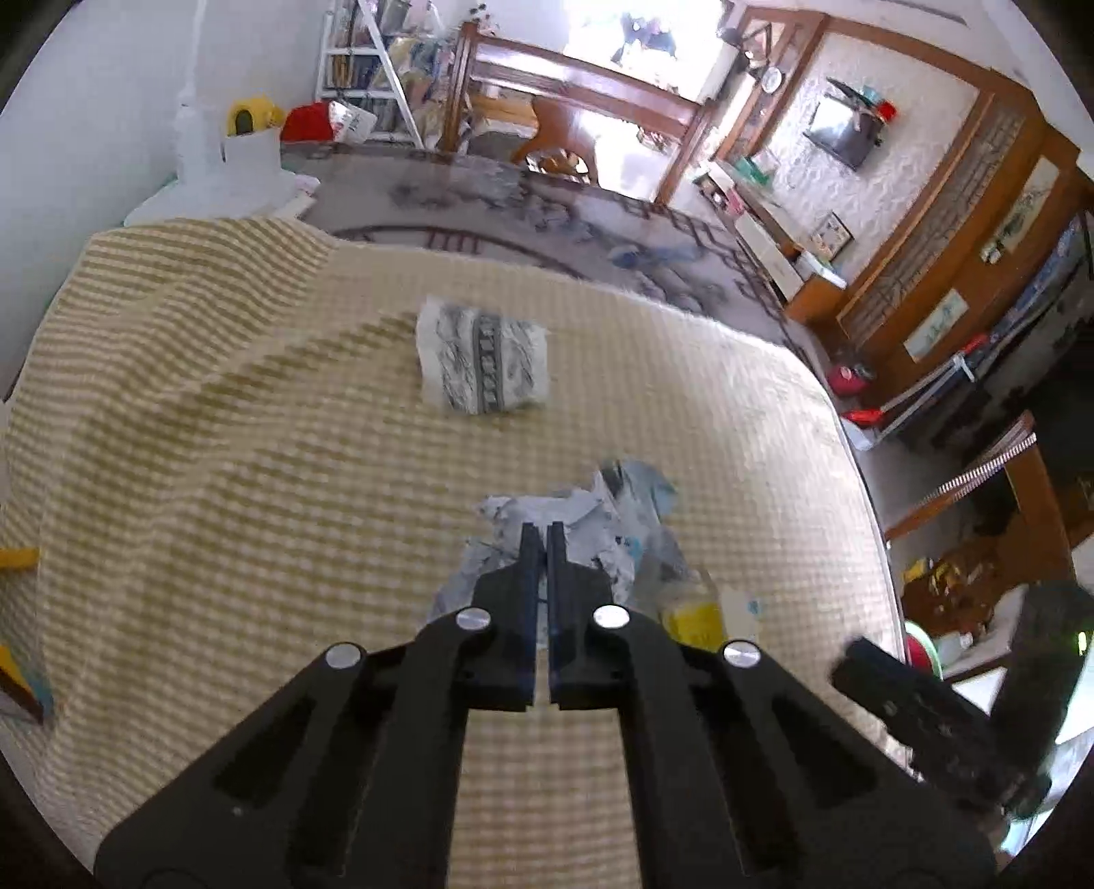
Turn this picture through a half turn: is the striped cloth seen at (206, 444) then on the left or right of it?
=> right
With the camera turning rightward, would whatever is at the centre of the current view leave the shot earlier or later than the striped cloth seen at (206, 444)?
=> later
